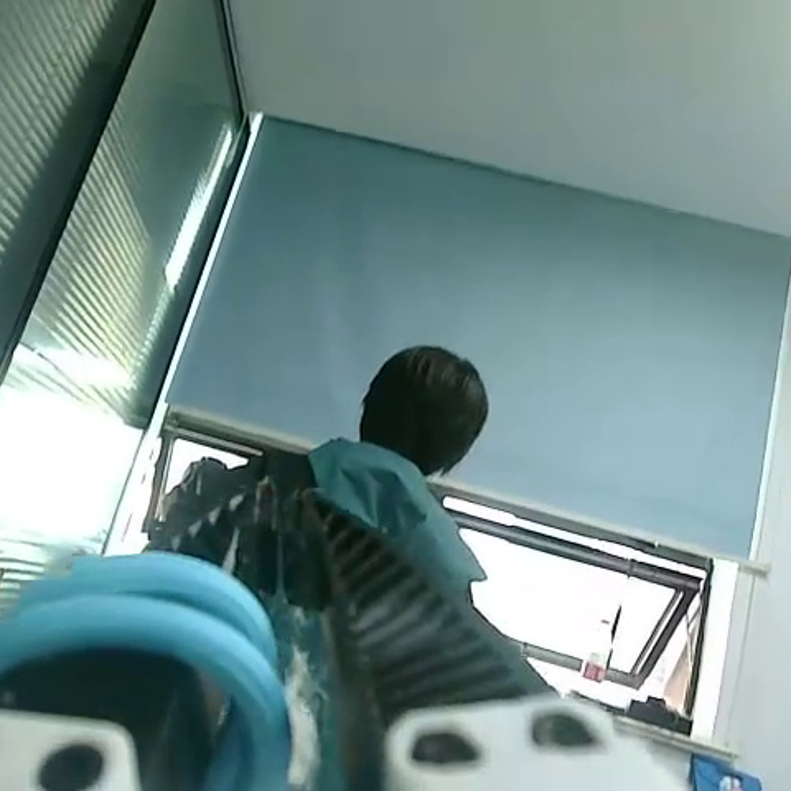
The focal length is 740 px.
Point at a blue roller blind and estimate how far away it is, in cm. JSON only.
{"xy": [490, 328], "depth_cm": 214.9}
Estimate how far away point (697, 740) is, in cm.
210.0
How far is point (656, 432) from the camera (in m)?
2.095
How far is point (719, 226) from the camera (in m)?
2.149
